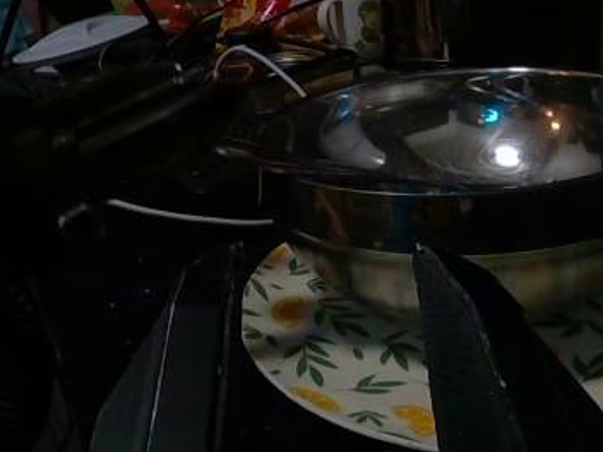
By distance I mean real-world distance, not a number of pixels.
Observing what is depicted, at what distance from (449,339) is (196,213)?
30.1 centimetres

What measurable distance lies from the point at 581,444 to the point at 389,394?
0.165 m

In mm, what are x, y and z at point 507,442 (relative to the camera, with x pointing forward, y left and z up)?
(74, -21, -22)

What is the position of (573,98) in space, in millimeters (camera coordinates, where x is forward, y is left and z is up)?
(291, -113, 54)

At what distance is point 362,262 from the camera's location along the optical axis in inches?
9.08

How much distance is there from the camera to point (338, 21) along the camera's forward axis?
2.482 feet

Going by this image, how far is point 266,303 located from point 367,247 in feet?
0.269

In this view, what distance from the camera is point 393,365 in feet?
0.821

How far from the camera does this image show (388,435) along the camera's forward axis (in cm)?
21.4

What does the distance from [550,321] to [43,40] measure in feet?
3.051

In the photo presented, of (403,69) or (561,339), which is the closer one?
(561,339)

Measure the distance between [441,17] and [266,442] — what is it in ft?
1.193

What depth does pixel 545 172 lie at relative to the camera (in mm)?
277

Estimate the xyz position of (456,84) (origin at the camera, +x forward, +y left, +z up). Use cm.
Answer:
(32.5, -7.3, 6.7)

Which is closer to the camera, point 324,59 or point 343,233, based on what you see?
point 343,233

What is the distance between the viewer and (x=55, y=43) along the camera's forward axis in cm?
96.1

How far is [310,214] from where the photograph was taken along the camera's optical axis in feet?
0.763

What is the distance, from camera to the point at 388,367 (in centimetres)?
24.9

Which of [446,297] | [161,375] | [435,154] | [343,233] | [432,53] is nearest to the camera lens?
[161,375]

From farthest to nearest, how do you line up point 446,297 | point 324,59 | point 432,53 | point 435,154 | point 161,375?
point 324,59
point 432,53
point 435,154
point 446,297
point 161,375

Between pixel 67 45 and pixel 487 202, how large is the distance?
2.813 ft

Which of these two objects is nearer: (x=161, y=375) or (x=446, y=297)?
(x=161, y=375)

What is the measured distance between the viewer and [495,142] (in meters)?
0.299
